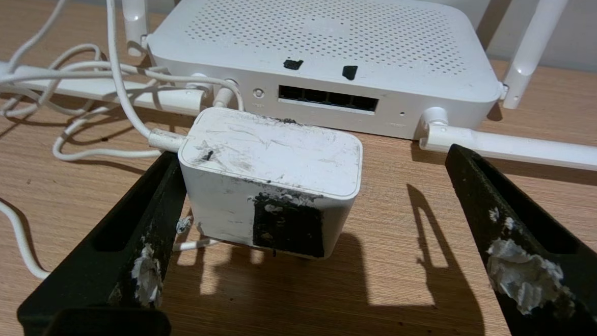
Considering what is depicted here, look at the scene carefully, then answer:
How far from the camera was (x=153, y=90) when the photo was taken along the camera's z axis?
168 mm

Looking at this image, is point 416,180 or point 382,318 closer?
point 382,318

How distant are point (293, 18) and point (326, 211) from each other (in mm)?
158

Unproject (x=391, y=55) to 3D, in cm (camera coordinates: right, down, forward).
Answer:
(5.3, -6.4, 18.9)

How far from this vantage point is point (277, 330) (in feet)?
0.42

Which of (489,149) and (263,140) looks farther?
(489,149)

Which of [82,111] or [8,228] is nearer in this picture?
[8,228]

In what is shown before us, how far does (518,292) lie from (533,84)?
23.3 centimetres

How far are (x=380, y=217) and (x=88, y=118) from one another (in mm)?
169

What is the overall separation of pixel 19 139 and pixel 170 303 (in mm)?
134

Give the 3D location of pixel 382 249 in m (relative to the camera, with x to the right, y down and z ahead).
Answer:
(0.039, 0.038, 0.154)

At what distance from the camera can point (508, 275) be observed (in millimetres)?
85

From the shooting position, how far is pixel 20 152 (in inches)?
6.85

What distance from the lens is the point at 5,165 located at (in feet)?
0.55

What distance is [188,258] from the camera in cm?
14.6

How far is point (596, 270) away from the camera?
71 millimetres

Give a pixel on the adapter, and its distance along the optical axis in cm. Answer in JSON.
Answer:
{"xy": [272, 179], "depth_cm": 8.8}

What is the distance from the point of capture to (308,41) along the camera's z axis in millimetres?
192
